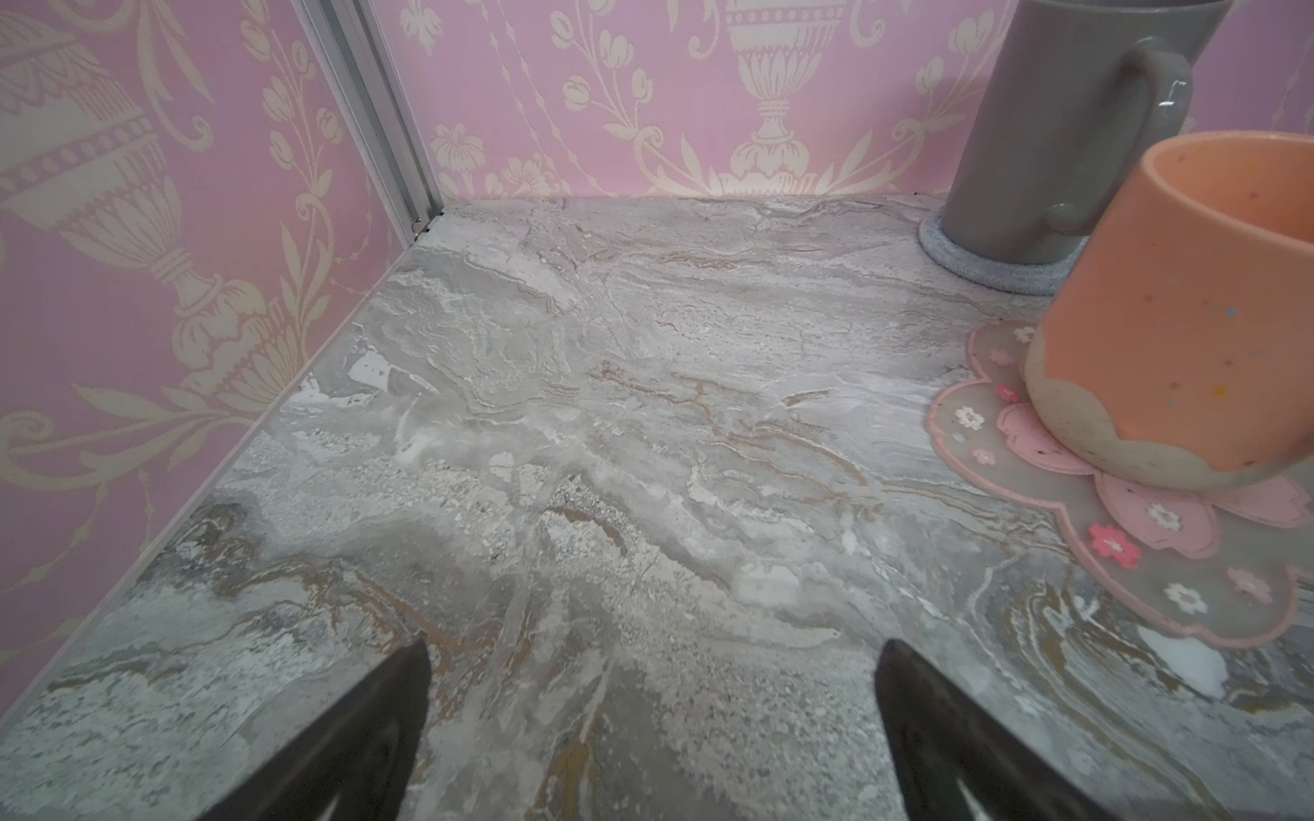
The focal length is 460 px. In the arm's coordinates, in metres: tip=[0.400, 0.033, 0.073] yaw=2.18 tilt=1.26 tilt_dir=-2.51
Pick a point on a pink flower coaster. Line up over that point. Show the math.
Pink flower coaster: at (1147, 551)
Spot straight below the gripper: (657, 744)
Offset right in the image ≈ 0.178 m
Offset up in the image ≈ 0.050 m
Image right, in the arm's axes = (cos(yaw), sin(yaw)) = (cos(2.18), sin(2.18)) = (-0.572, 0.820)
Image up, in the arm's axes = (-sin(yaw), cos(yaw)) = (-0.820, -0.572)
Move = offset right * image right + offset up * image up = 0.178 * (-0.572, 0.820) + 0.050 * (-0.820, -0.572) = (-0.143, 0.117) m
Goal = tip + move = (0.400, 0.033) + (-0.143, 0.117) = (0.257, 0.150) m
Distance to move = sqrt((-0.143)^2 + 0.117^2) = 0.185 m
Lined up to begin with (within 0.02 m)? 0.185 >= 0.02, so no
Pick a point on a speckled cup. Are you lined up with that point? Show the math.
Speckled cup: at (1170, 360)
Spot straight below the gripper: (657, 744)
Offset right in the image ≈ 0.168 m
Offset up in the image ≈ 0.082 m
Image right, in the arm's axes = (cos(yaw), sin(yaw)) = (cos(2.18), sin(2.18)) = (-0.572, 0.820)
Image up, in the arm's axes = (-sin(yaw), cos(yaw)) = (-0.820, -0.572)
Move = offset right * image right + offset up * image up = 0.168 * (-0.572, 0.820) + 0.082 * (-0.820, -0.572) = (-0.163, 0.091) m
Goal = tip + move = (0.400, 0.033) + (-0.163, 0.091) = (0.237, 0.124) m
Distance to move = sqrt((-0.163)^2 + 0.091^2) = 0.187 m
Lined up (within 0.02 m)? 0.187 >= 0.02, so no
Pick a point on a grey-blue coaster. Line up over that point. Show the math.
Grey-blue coaster: at (1033, 280)
Spot straight below the gripper: (657, 744)
Offset right in the image ≈ 0.224 m
Offset up in the image ≈ 0.205 m
Image right, in the arm's axes = (cos(yaw), sin(yaw)) = (cos(2.18), sin(2.18)) = (-0.572, 0.820)
Image up, in the arm's axes = (-sin(yaw), cos(yaw)) = (-0.820, -0.572)
Move = offset right * image right + offset up * image up = 0.224 * (-0.572, 0.820) + 0.205 * (-0.820, -0.572) = (-0.296, 0.066) m
Goal = tip + move = (0.400, 0.033) + (-0.296, 0.066) = (0.104, 0.099) m
Distance to move = sqrt((-0.296)^2 + 0.066^2) = 0.303 m
Lined up to begin with (within 0.02 m)? 0.303 >= 0.02, so no
